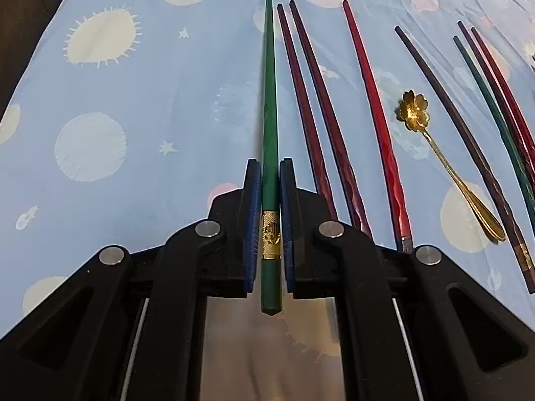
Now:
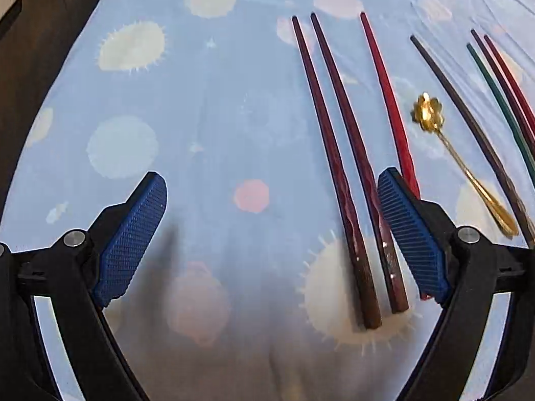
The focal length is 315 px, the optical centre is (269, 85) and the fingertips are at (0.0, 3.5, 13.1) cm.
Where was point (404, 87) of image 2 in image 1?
[389, 82]
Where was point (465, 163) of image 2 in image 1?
[451, 164]
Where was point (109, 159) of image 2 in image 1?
[76, 159]
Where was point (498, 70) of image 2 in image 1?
[485, 64]
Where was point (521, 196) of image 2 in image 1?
[508, 200]
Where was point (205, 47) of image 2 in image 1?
[178, 36]
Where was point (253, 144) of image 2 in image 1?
[228, 143]
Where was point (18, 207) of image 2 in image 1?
out of view
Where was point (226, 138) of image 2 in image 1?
[199, 137]
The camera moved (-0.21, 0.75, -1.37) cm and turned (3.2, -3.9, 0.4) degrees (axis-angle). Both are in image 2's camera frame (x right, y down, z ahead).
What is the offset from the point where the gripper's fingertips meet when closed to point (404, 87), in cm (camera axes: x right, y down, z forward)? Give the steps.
In image 1: (389, 82)
Lens distortion: small
Without the rotation = (389, 82) rotated by (-3.2, 3.9, -0.4) degrees = (414, 99)
Parallax in y = 99 - 87 = 12 px
Pixels from centre = 99 - 85 = 14 px
Depth = (focal length * move down - pixels from centre * move ahead) / parallax = (315 * 0.75 - 14 * (-1.37)) / 12 = (236.25 - (-19.18)) / 12 = 255.43 / 12 = 21.3 cm
Right of the camera ~ 9.7 cm
Down from the camera ~ 0.1 cm
Offset = (right, down, depth) - fingertips = (9.7, 0.1, 21.3) - (0.0, 3.5, 13.1) = (9.7, -3.4, 8.2) cm
Between the fingers? no
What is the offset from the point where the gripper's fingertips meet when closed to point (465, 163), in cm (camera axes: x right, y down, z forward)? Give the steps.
In image 1: (451, 164)
Lens distortion: large, but it has little effect on this depth
Without the rotation = (451, 164) rotated by (-3.2, 3.9, -0.4) degrees = (485, 185)
Parallax in y = 185 - 163 = 22 px
Pixels from centre = 185 - 85 = 100 px
Depth = (focal length * move down - pixels from centre * move ahead) / parallax = (315 * 0.75 - 100 * (-1.37)) / 22 = (236.25 - (-137)) / 22 = 373.25 / 22 = 17.0 cm
Right of the camera ~ 12.6 cm
Down from the camera ~ 5.0 cm
Offset = (right, down, depth) - fingertips = (12.6, 5.0, 17.0) - (0.0, 3.5, 13.1) = (12.6, 1.5, 3.9) cm
Between the fingers? no
